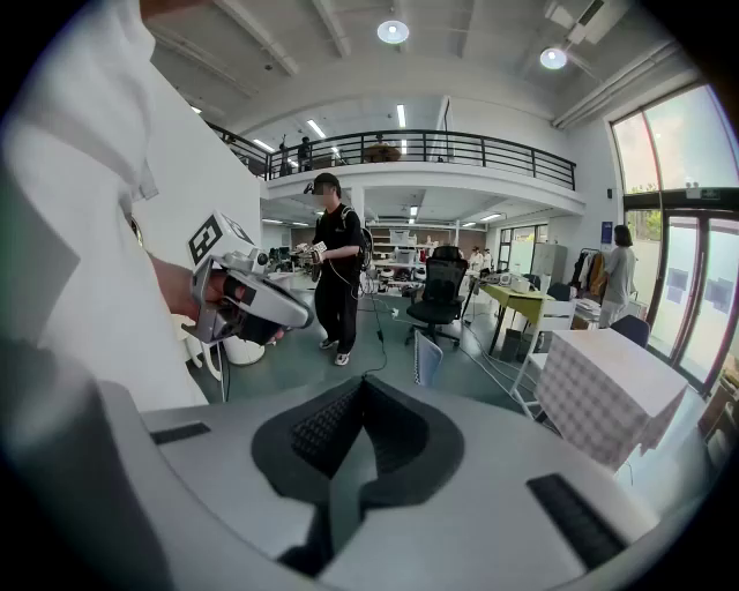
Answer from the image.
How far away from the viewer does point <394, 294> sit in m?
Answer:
4.10 m.
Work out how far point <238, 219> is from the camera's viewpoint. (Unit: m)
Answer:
I'd say 1.71 m.
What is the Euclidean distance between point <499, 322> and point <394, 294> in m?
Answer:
It's about 2.62 m.
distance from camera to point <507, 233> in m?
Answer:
4.71 m, roughly.
